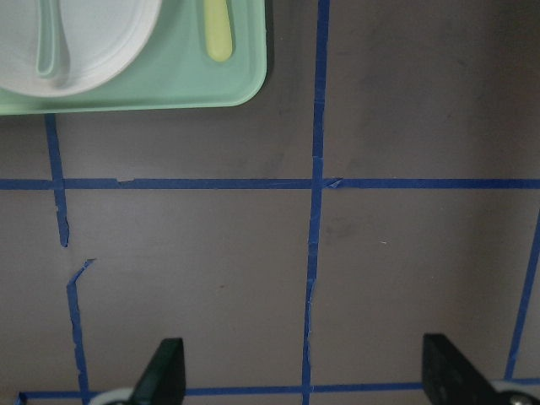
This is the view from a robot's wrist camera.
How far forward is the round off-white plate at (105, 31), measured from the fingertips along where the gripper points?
18.9 centimeters.
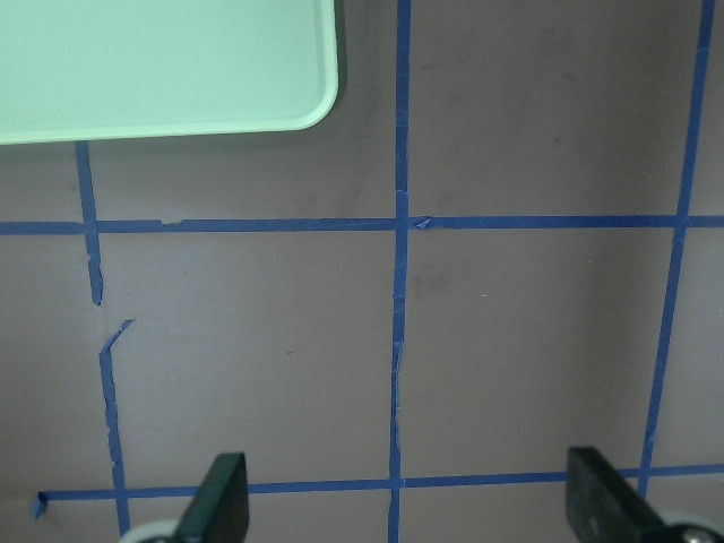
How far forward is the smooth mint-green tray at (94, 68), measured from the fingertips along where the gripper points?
23.6 centimeters.
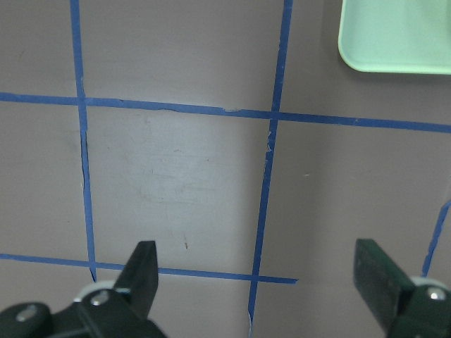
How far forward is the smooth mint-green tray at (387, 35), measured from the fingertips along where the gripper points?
25.0 centimeters.
